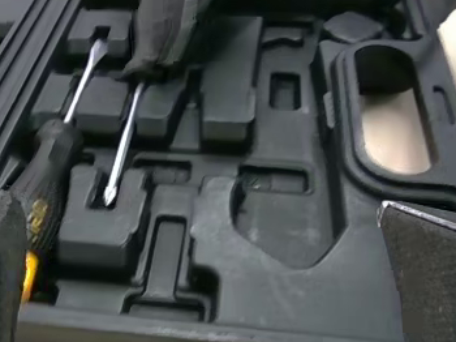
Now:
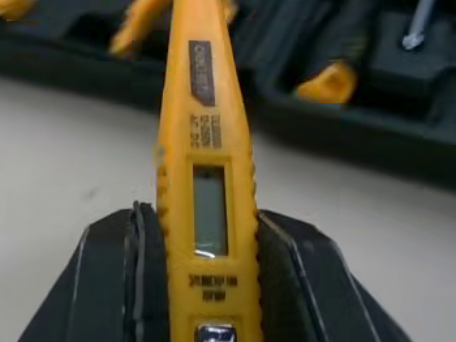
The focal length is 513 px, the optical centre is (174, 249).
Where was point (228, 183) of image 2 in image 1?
moved
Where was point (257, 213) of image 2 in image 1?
moved
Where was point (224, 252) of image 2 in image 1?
moved
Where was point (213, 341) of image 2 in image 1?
moved
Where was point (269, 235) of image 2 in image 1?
on the gripper
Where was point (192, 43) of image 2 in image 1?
moved
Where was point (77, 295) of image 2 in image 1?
on the gripper
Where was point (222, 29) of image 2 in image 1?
moved
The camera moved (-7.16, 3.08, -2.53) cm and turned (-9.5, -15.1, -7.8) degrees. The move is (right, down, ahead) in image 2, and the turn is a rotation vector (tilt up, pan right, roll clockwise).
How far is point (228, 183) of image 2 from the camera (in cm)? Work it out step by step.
In image 1: it moved, so can't triangulate
Depth by eye ≈ 9.2 cm
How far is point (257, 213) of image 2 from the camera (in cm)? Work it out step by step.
In image 1: it moved, so can't triangulate
Depth by eye ≈ 9.1 cm
